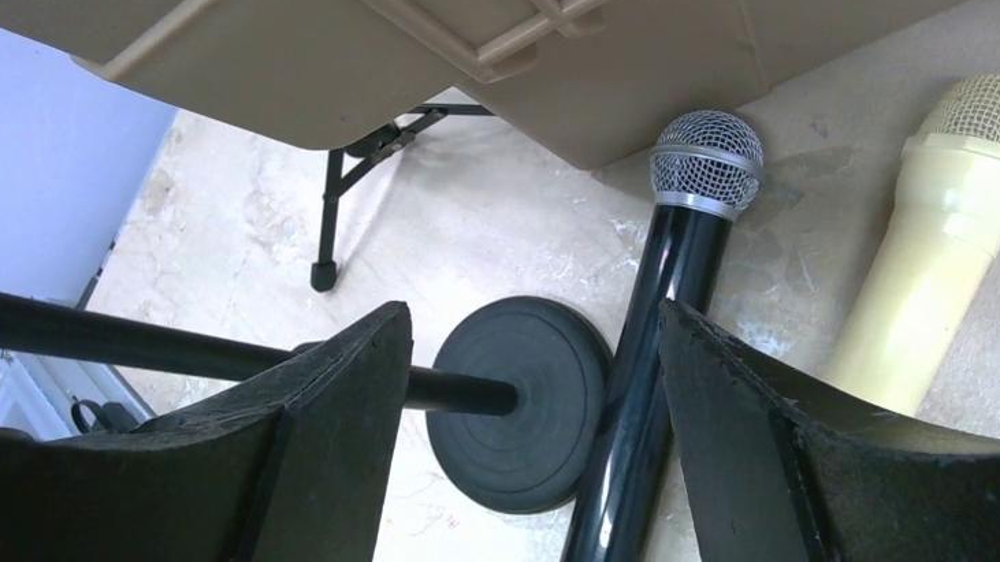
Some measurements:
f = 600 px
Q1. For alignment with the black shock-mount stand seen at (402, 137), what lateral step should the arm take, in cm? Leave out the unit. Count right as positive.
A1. -8.4

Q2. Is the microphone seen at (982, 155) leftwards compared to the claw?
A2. Nope

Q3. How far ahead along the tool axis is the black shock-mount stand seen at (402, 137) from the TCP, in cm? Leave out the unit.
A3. 23.1

